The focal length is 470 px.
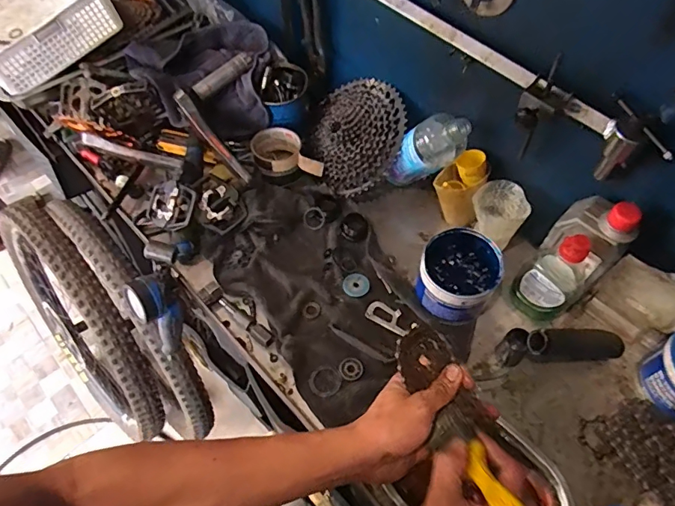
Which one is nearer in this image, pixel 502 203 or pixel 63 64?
pixel 502 203

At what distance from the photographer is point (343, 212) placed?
740 millimetres

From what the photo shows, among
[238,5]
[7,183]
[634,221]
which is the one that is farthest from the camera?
[7,183]

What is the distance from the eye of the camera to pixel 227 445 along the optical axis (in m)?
0.396

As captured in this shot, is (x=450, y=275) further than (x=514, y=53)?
Yes

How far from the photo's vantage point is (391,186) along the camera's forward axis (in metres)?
0.787

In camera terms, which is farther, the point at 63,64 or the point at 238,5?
the point at 238,5

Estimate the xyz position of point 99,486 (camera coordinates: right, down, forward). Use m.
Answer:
(-0.173, 0.170, 0.343)

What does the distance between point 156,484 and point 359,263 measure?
16.16 inches

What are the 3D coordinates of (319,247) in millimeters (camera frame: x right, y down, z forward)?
(-27, -9, 718)

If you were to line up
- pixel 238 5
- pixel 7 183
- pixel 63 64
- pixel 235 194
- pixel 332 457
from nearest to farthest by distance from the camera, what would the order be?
1. pixel 332 457
2. pixel 235 194
3. pixel 63 64
4. pixel 238 5
5. pixel 7 183

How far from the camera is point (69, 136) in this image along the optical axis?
2.674 ft

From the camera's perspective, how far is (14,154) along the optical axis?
7.099 ft

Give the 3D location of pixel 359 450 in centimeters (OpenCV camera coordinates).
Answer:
(2.0, 17.5, 41.6)

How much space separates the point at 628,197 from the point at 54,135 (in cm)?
87.7

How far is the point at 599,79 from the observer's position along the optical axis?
0.489m

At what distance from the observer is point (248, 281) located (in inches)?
26.32

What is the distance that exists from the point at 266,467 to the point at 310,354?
23.7 cm

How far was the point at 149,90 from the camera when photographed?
76.7 centimetres

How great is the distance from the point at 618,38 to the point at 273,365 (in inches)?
20.91

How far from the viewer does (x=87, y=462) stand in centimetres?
35.1

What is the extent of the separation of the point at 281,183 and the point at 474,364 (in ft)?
1.316

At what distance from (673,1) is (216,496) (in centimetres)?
57.9
